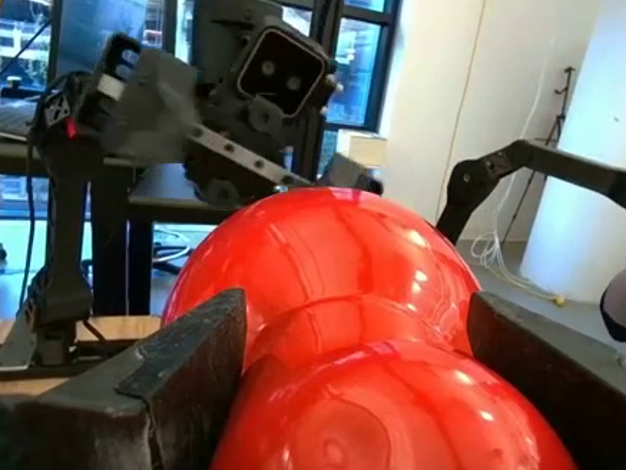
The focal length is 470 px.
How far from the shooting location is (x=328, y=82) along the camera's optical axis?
279mm

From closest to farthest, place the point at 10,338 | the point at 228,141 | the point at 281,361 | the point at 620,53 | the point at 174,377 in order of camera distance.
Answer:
1. the point at 174,377
2. the point at 281,361
3. the point at 228,141
4. the point at 10,338
5. the point at 620,53

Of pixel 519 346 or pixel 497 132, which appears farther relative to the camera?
pixel 497 132

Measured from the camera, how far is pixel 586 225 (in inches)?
90.60

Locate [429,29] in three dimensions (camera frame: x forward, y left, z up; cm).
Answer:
(233.6, -58.4, 103.9)

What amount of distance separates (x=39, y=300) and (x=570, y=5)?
2.793m

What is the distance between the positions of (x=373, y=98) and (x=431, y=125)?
368 mm

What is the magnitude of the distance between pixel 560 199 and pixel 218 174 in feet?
8.230

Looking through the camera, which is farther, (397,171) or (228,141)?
(397,171)

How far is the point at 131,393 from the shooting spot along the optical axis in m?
0.060

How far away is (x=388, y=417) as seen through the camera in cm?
6.6

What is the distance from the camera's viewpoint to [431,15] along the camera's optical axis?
7.599 ft

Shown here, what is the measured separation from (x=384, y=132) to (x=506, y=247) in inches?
42.83

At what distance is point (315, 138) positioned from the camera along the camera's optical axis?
0.639 metres

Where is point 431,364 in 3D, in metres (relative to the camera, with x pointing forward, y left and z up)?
(0.073, -0.018, -0.020)

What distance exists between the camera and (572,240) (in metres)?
2.355

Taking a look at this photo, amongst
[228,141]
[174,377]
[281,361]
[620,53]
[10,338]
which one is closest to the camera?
[174,377]

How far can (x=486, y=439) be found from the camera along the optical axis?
64 millimetres

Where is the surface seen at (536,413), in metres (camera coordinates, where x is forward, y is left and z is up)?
(0.070, -0.033, -0.027)

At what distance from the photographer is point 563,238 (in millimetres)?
2383

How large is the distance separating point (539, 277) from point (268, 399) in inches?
106.85

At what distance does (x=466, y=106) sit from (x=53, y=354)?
233.3 cm

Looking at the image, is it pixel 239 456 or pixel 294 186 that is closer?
pixel 239 456
